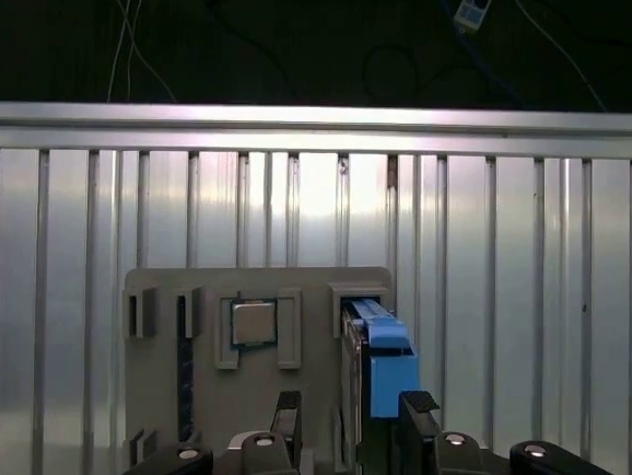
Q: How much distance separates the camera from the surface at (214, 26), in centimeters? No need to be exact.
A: Relative to the camera, the surface at (214, 26) sits at a depth of 118 centimeters.
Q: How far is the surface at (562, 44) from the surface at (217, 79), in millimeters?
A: Straight-line distance, the surface at (562, 44) to the surface at (217, 79): 960 millimeters.
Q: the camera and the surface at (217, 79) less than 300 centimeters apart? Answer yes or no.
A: yes
